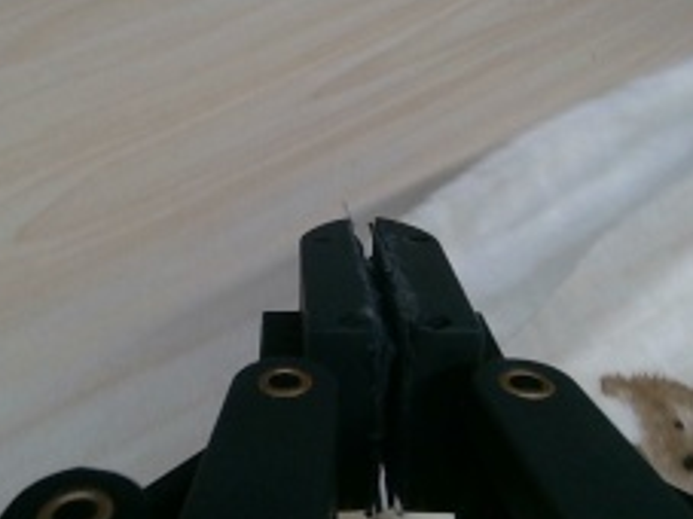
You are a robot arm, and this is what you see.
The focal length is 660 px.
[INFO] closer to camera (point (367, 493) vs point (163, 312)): Point (367, 493)
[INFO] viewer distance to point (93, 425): 15 cm
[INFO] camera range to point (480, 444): 7 cm
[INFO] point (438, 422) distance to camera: 8 cm
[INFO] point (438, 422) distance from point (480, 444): 1 cm
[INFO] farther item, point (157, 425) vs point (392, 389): Point (157, 425)
